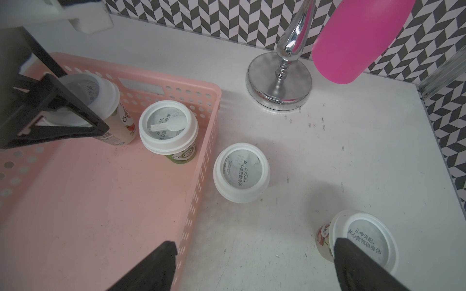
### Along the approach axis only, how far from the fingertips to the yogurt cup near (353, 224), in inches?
about 3.0 in

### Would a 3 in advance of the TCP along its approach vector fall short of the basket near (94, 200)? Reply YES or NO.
YES

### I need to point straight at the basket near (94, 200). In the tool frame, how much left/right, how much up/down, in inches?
left: 8.6 in / down: 2.9 in

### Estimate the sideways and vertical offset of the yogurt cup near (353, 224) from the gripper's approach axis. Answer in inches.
right: 4.9 in / down: 2.7 in

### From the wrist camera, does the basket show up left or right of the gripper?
left

